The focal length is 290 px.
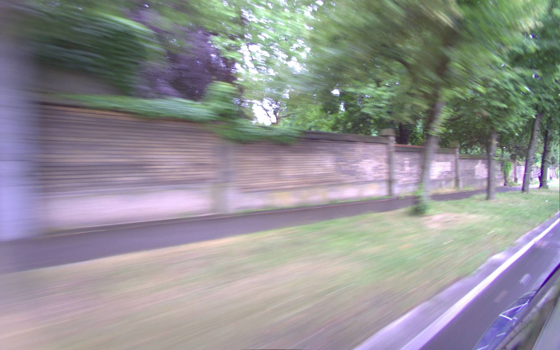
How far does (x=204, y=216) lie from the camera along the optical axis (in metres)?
7.03

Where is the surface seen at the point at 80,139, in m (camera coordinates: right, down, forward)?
(-3.87, -0.62, 5.71)

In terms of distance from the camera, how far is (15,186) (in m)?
4.73

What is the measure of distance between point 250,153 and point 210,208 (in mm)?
1936

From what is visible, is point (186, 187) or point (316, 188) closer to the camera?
point (186, 187)

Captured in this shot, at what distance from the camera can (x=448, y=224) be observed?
706cm

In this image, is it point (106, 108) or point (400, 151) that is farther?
point (400, 151)

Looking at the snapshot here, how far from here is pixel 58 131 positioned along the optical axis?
18.0 ft

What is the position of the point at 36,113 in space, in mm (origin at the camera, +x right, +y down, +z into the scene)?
(-4346, -1010, 5241)

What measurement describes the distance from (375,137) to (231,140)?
7399 mm

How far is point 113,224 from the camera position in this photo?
6.12 m

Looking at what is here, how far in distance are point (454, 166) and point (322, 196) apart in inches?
513

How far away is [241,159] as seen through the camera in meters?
8.17

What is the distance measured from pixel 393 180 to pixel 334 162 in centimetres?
402

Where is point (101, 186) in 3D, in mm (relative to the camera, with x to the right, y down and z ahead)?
(-3610, 292, 5985)

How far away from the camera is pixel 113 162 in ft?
20.0

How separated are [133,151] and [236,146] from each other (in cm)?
268

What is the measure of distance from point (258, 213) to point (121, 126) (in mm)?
3950

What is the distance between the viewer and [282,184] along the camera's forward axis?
363 inches

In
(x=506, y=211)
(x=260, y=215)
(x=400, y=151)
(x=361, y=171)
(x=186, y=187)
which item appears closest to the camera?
(x=186, y=187)

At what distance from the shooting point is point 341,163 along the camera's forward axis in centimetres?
1118

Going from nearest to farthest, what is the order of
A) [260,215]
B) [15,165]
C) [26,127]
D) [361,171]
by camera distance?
[15,165], [26,127], [260,215], [361,171]

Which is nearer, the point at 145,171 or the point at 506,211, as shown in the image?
the point at 145,171
